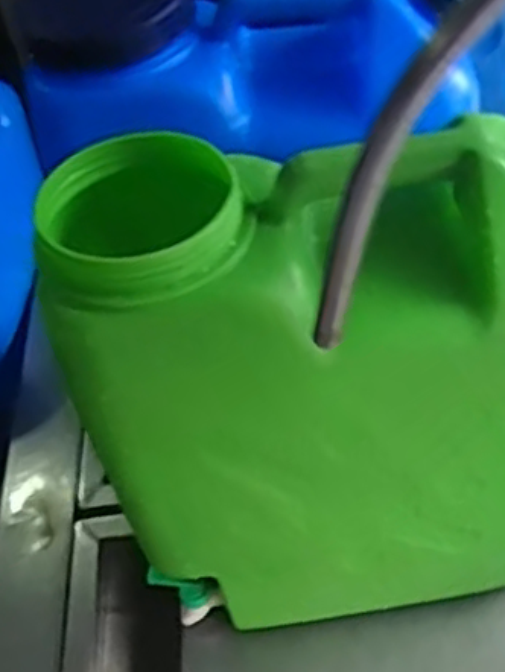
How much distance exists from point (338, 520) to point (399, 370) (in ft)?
0.468

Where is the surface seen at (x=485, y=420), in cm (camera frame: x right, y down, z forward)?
(14.7, 5.3, 54.8)

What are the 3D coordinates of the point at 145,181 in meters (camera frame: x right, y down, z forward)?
(-0.066, -0.095, 0.552)

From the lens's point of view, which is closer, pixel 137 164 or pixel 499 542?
pixel 137 164

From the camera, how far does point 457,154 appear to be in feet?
1.593

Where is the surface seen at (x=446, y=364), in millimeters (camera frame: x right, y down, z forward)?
(114, 17, 513)

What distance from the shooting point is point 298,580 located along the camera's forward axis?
658mm

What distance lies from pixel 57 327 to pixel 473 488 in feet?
0.967

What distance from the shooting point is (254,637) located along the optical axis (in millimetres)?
737

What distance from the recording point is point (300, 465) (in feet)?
1.855

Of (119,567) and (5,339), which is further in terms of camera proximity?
(5,339)

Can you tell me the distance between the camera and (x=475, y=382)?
52.5 cm

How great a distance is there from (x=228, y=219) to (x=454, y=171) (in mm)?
130

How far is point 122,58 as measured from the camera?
2.048ft

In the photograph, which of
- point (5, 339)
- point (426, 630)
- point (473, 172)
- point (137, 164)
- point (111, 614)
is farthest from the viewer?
point (5, 339)

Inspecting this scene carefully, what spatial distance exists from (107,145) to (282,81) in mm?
195

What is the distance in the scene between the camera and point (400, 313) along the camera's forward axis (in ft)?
1.594

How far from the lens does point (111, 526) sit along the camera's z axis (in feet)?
2.812

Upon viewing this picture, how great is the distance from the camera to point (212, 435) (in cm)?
54.5

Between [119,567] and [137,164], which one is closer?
[137,164]

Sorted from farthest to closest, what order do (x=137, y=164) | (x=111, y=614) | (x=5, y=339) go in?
(x=5, y=339) → (x=111, y=614) → (x=137, y=164)

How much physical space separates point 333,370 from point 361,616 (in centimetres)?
31.2

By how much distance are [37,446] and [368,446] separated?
0.474 meters
